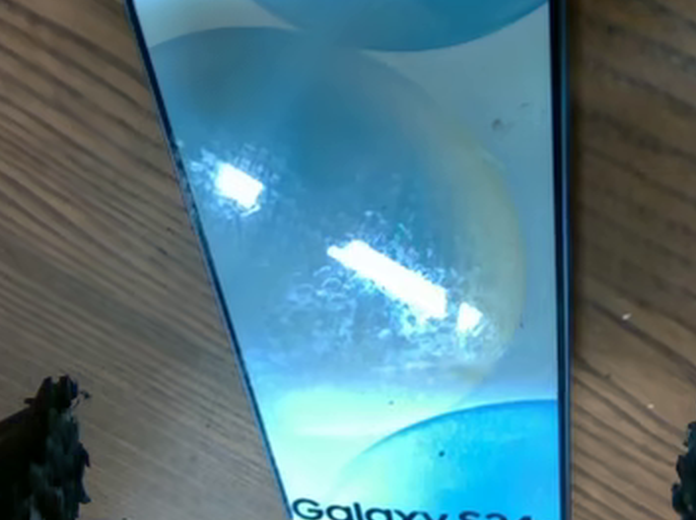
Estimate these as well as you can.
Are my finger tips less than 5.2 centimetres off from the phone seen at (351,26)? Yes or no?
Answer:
No.
